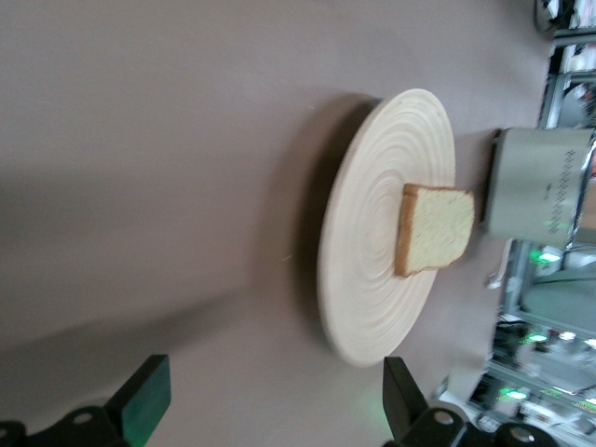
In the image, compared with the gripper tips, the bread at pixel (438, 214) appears higher.
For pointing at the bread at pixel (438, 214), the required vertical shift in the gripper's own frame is up.
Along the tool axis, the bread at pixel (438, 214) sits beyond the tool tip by 27.8 cm.
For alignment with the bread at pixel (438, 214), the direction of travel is right.
